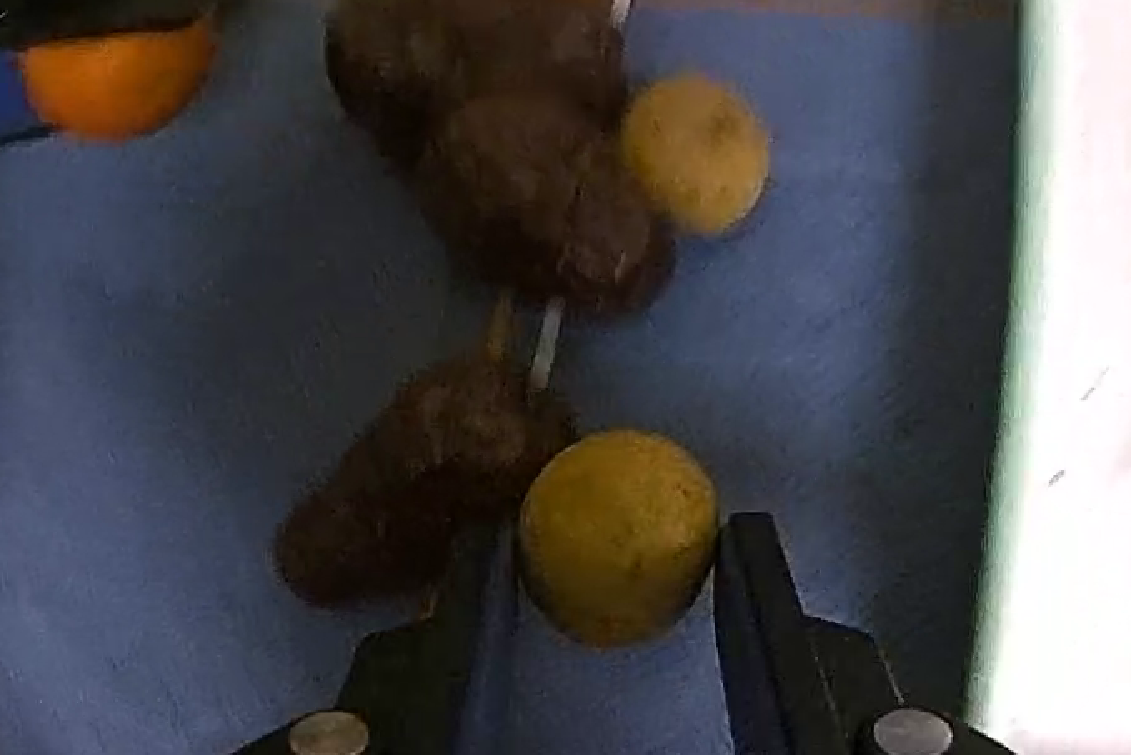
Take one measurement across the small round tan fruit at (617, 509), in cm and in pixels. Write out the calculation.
True size ~ 2.7 cm
Opposite edges: (617, 430), (617, 645)
Size in the image = 645 - 430 = 215 px
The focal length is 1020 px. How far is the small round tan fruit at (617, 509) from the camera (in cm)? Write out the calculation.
Distance from the camera = focal length * true size / size in the image = 1020 * 2.7 / 215 = 12.8 cm
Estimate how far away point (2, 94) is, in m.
0.17
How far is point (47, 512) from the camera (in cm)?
20.4
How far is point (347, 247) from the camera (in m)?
0.20
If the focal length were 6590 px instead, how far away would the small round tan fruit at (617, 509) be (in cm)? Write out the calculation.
Distance from the camera = focal length * true size / size in the image = 6590 * 2.7 / 215 = 82.8 cm
